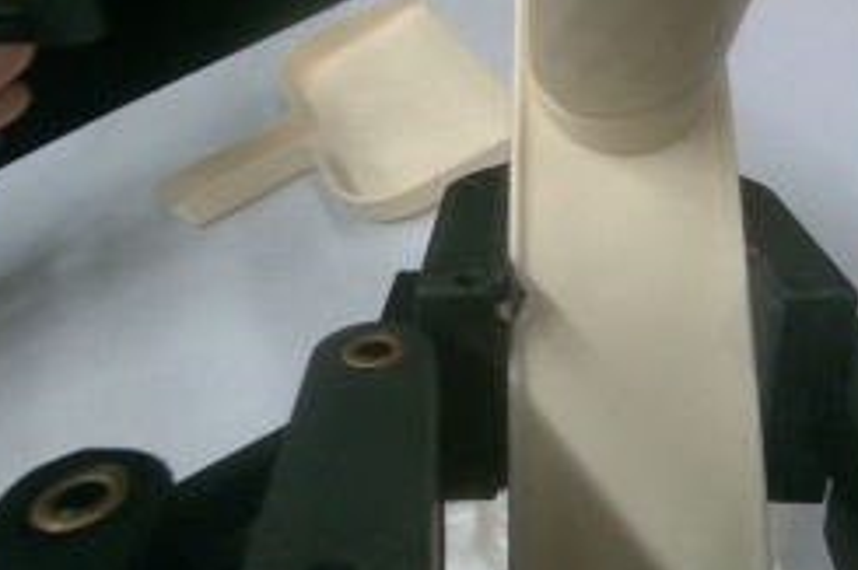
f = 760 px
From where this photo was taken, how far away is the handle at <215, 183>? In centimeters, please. Around 38.7cm.
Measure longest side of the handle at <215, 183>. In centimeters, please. Around 7.9cm.
